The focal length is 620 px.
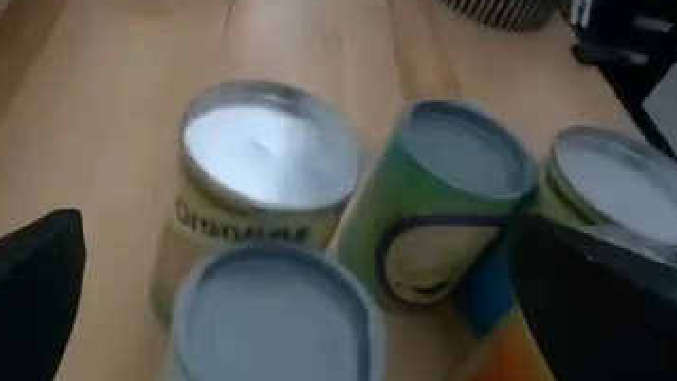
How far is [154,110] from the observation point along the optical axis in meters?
0.362

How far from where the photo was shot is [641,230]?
0.259 m

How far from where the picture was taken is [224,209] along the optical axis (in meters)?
0.206

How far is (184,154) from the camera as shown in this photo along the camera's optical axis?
0.683 feet

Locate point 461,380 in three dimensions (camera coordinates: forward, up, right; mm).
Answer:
(275, -79, 51)

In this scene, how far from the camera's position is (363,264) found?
0.306 m

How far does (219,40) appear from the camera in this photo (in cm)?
43.6

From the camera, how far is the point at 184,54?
0.413m

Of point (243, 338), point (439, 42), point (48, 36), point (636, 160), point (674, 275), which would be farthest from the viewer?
point (439, 42)

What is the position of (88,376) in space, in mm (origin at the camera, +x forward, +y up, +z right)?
(242, -75, -101)

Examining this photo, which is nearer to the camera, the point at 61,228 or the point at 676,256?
the point at 61,228

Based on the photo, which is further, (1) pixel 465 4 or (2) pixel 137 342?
(1) pixel 465 4

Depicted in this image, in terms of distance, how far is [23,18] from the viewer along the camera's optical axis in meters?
0.385

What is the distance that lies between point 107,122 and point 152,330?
0.138m

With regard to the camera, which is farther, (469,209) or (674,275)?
(469,209)

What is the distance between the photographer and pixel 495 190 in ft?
0.908

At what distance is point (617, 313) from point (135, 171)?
11.02 inches

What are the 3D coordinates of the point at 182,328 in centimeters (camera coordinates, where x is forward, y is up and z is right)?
(17.9, -4.0, -4.6)

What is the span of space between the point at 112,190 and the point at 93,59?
0.117m

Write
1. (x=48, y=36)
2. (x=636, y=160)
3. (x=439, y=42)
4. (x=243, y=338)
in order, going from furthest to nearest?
1. (x=439, y=42)
2. (x=48, y=36)
3. (x=636, y=160)
4. (x=243, y=338)

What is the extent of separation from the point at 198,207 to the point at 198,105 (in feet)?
0.131

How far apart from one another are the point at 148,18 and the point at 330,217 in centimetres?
28.5
